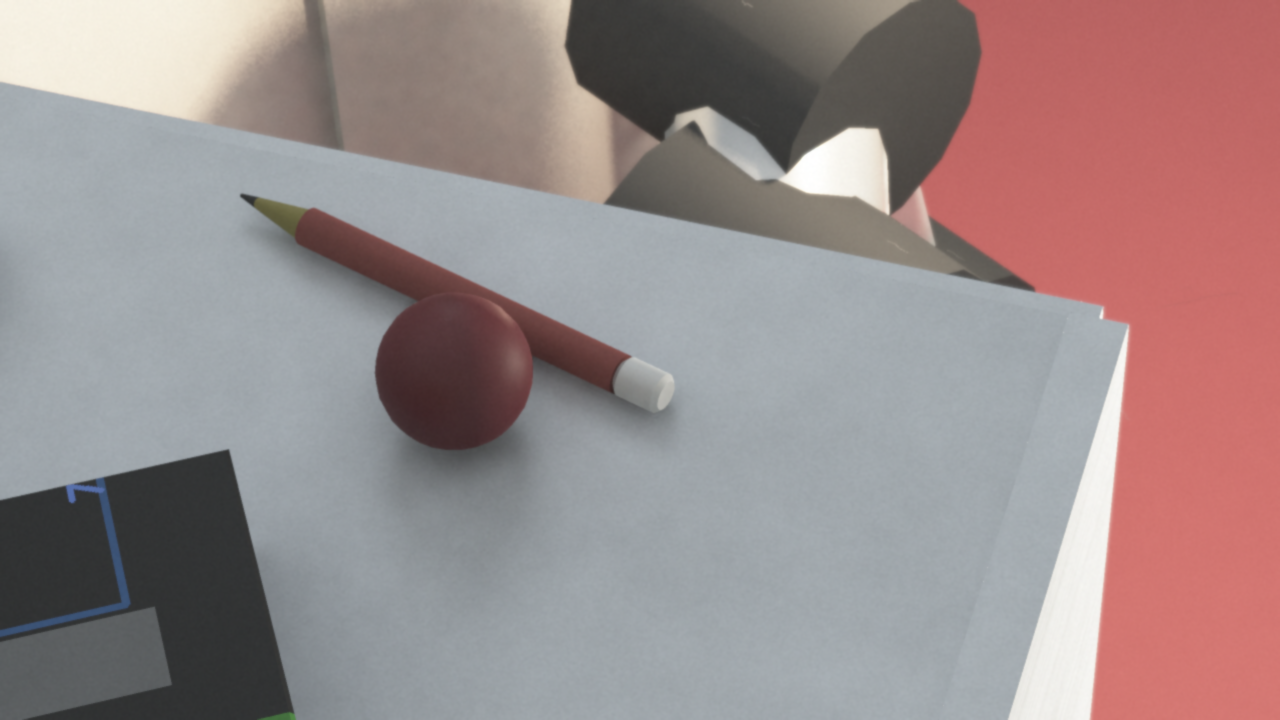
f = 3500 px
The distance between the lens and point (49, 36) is 1.091 metres.
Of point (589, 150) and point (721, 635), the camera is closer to point (721, 635).
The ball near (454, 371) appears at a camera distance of 0.598 metres.
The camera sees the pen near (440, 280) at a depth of 0.635 metres.
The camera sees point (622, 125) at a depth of 1.315 metres.
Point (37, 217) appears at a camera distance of 0.660 metres.
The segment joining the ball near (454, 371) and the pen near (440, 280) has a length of 0.041 metres.
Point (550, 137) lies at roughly 1.306 metres from the camera.
